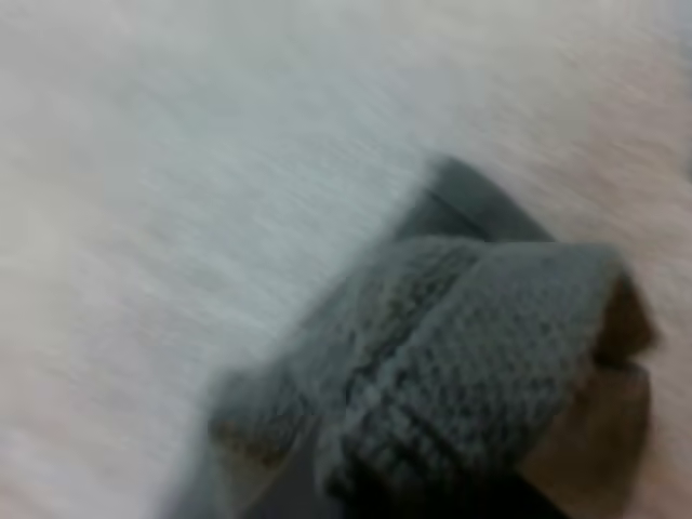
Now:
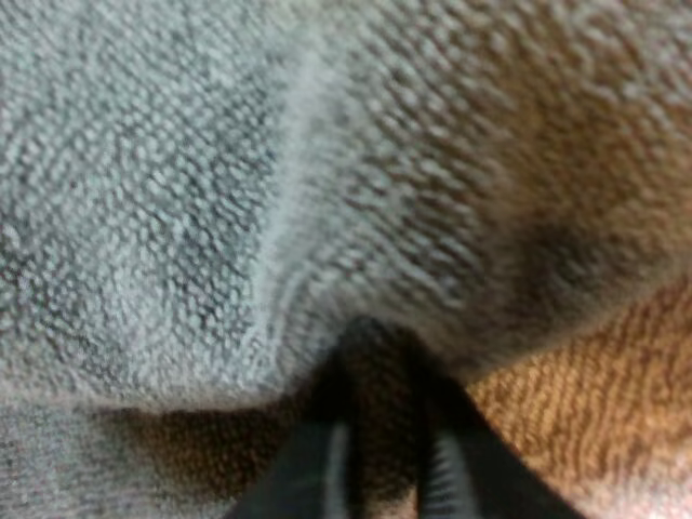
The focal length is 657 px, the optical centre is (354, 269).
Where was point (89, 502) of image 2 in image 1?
out of view
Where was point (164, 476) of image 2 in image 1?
out of view
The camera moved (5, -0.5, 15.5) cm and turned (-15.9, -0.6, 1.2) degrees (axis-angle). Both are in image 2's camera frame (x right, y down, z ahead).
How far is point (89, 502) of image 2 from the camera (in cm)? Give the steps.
Same point in image 1: out of view, so can't triangulate
Estimated depth ≈ 14.0 cm
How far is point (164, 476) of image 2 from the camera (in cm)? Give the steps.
Same point in image 1: out of view, so can't triangulate
Estimated depth ≈ 13.5 cm
